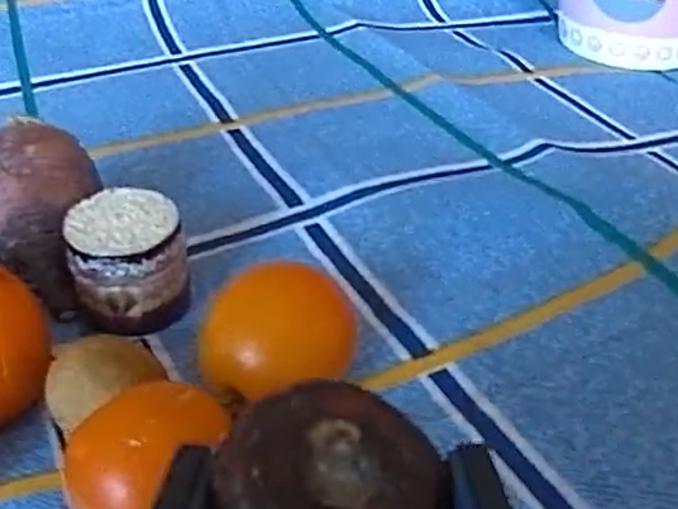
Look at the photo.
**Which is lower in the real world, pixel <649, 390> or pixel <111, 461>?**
Pixel <649, 390> is lower.

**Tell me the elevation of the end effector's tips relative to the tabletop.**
The tips are 3.1 centimetres up.

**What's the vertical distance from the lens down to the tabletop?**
The camera is at 13.6 centimetres.

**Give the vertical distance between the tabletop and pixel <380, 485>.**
It's 4.8 centimetres up.

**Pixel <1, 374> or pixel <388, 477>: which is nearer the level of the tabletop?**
It's pixel <1, 374>.

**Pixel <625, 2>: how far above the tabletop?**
Its height is 3.1 centimetres.

